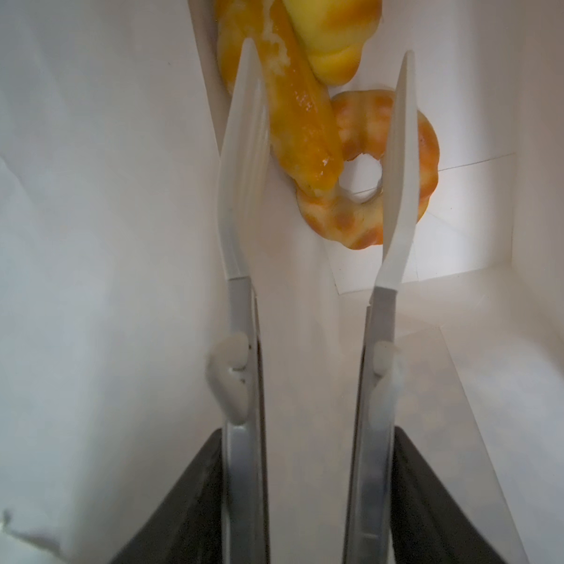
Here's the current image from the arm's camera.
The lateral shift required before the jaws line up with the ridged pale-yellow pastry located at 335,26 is 1.6 cm to the right.
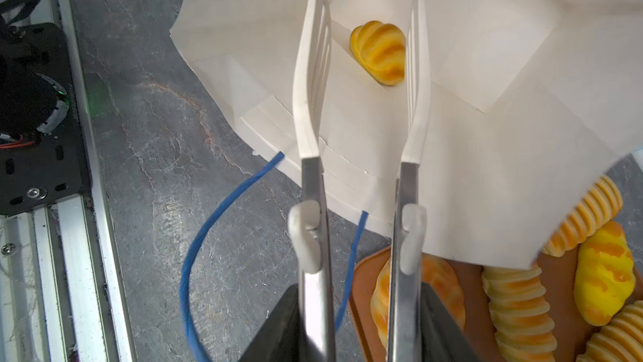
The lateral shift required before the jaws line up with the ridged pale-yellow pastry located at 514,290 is 17.4 cm to the right.
